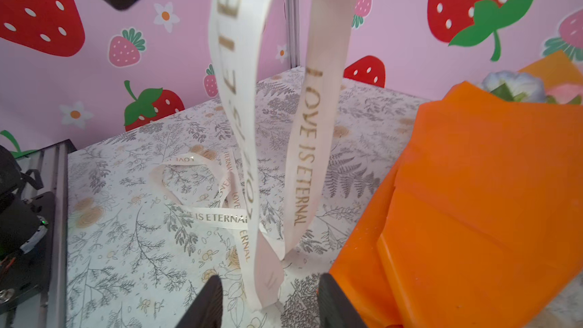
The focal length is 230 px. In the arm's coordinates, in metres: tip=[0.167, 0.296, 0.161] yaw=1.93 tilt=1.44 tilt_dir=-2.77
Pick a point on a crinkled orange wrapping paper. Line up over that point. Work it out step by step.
Crinkled orange wrapping paper: at (476, 233)
Going straight down, the gripper lands: below the picture
Offset right in the picture ~ 0.199 m
Offset up in the picture ~ 0.097 m
Picture right, in the arm's axes = (cos(yaw), sin(yaw)) = (cos(1.93), sin(1.93)) = (-0.352, 0.936)
Picture up, in the arm's axes = (-sin(yaw), cos(yaw)) = (-0.936, -0.352)
Move = offset right * picture right + offset up * picture up = 0.199 * (-0.352, 0.936) + 0.097 * (-0.936, -0.352) = (-0.161, 0.152) m
Goal = tip + move = (0.167, 0.296) + (-0.161, 0.152) = (0.006, 0.448) m
Length of the move = sqrt((-0.161)**2 + 0.152**2) = 0.221 m
Lined up before the move (within 0.02 m)? 0.221 >= 0.02, so no
